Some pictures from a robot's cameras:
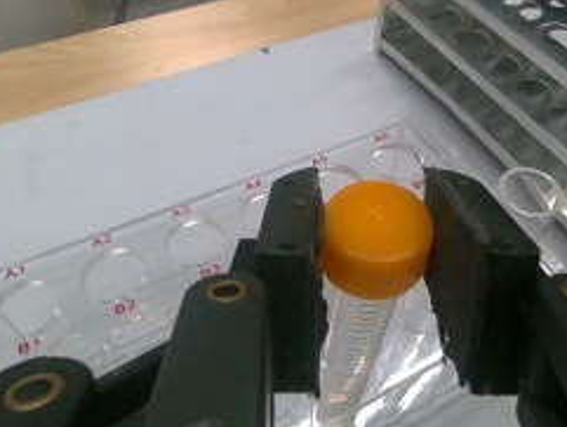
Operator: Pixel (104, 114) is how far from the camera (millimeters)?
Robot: 290 mm
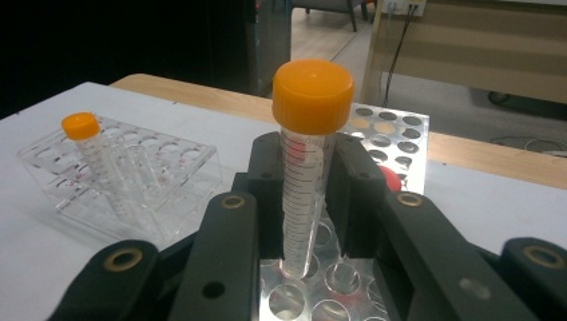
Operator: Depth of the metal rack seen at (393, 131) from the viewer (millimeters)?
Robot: 270 mm
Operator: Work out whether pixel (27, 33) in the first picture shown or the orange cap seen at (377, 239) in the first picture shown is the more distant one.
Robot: Pixel (27, 33) in the first picture shown
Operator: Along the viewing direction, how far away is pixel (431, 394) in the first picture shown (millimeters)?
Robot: 191 mm
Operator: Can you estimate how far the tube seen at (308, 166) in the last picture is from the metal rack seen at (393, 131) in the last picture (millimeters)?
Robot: 213 mm
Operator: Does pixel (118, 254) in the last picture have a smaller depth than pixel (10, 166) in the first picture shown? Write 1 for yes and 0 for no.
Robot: 1
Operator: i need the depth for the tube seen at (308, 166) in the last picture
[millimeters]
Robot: 83 mm
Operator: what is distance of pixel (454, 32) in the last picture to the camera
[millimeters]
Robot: 1227 mm
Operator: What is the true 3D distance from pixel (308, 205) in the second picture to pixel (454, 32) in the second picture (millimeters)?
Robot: 1454 mm
